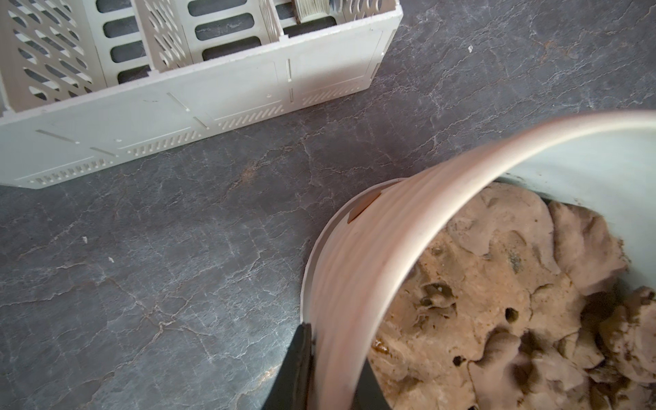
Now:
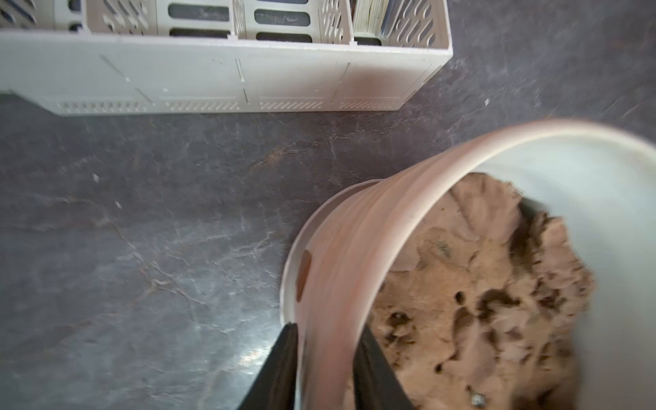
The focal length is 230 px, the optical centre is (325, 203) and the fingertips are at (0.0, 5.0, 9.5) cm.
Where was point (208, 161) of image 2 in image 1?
[184, 195]
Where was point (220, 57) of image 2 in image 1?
[150, 96]
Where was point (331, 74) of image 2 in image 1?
[276, 75]
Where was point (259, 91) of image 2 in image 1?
[211, 114]
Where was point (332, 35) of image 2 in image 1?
[273, 31]
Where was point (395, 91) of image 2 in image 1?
[355, 71]
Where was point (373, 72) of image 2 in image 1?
[320, 60]
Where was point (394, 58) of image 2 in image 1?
[335, 39]
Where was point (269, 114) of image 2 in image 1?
[233, 131]
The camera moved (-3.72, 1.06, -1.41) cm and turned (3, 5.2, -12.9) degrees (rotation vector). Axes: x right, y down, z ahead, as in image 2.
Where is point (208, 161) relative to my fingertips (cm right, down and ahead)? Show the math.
Same point in image 1: (184, 195)
Lens distortion: small
With the camera's turn undone = (184, 195) rotated by (-3, -5.2, 12.9) degrees = (159, 171)
Parallax in x = 159 − 208 = -49 px
Pixels from centre = 159 − 325 = -166 px
Depth = (focal length × move right − pixels from centre × move ahead) / parallax = (230 × (-3.72) − (-166) × (-1.41)) / (-49) = (-855.6 − 234.06) / (-49) = -1089.66 / (-49) = 22.2 cm
Right of the camera ≈ -11.3 cm
Down from the camera ≈ -3.8 cm
From the fingertips = (right, down, depth) − fingertips = (-11.3, -3.8, 22.2) − (0.0, 5.0, 9.5) = (-11.3, -8.8, 12.7) cm
Between the fingers? no
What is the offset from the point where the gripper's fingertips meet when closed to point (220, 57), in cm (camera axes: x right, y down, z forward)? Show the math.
Same point in image 1: (150, 96)
Lens distortion: small
With the camera's turn undone = (150, 96) rotated by (-3, -5.2, 12.9) degrees = (150, 63)
Parallax in x = 150 − 220 = -70 px
Pixels from centre = 150 − 325 = -175 px
Depth = (focal length × move right − pixels from centre × move ahead) / parallax = (230 × (-3.72) − (-175) × (-1.41)) / (-70) = (-855.6 − 246.75) / (-70) = -1102.35 / (-70) = 15.7 cm
Right of the camera ≈ -7.2 cm
Down from the camera ≈ -9.4 cm
From the fingertips = (right, down, depth) − fingertips = (-7.2, -9.4, 15.7) − (0.0, 5.0, 9.5) = (-7.2, -14.4, 6.2) cm
Between the fingers? no
